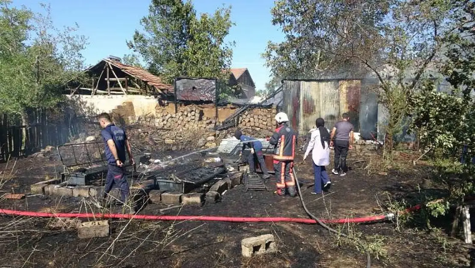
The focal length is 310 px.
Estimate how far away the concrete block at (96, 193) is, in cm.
644.1
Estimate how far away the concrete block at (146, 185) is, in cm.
685.5
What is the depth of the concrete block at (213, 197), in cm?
621.5
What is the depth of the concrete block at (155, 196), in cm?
618.0
